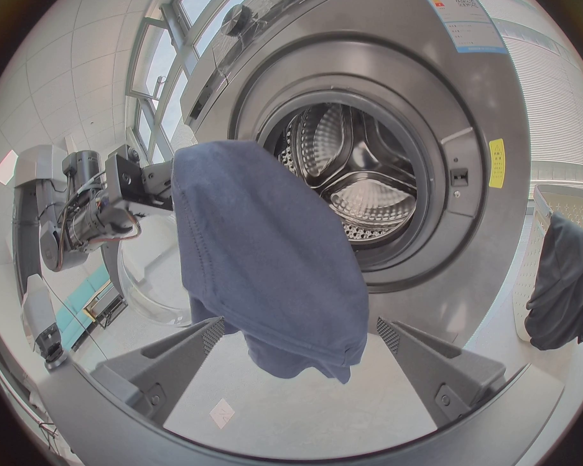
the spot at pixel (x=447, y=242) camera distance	17.8 centimeters.
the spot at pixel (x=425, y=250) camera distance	20.7 centimeters.
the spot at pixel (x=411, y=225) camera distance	20.4 centimeters.
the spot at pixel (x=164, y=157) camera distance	205.6 centimeters.
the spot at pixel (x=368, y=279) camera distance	31.0 centimeters.
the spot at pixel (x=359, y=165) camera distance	46.4 centimeters.
